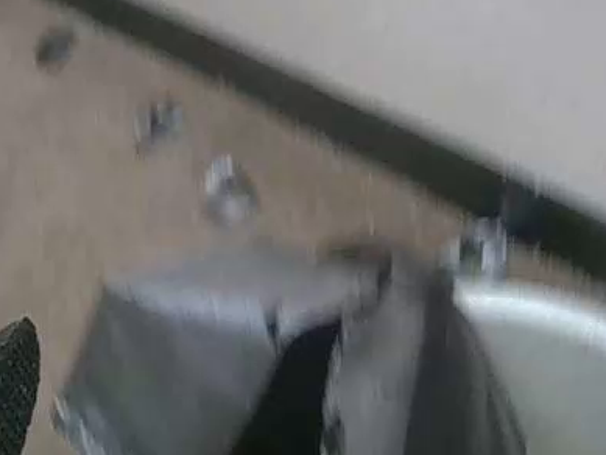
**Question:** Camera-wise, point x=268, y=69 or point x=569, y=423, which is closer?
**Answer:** Point x=569, y=423 is closer to the camera.

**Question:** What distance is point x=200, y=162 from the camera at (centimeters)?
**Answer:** Around 78.6cm.

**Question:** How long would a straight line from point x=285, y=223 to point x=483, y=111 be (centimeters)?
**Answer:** Roughly 19.9cm.

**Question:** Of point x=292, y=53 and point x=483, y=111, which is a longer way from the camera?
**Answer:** The more distant is point x=292, y=53.

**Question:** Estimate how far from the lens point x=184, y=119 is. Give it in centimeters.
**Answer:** Close to 82.7cm.

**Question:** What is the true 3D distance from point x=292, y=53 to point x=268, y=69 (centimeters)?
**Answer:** Somewhere around 4.0cm.

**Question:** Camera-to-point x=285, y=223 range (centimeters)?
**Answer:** Somewhere near 72.0cm.

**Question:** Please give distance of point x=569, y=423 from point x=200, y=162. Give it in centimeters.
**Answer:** Close to 53.6cm.

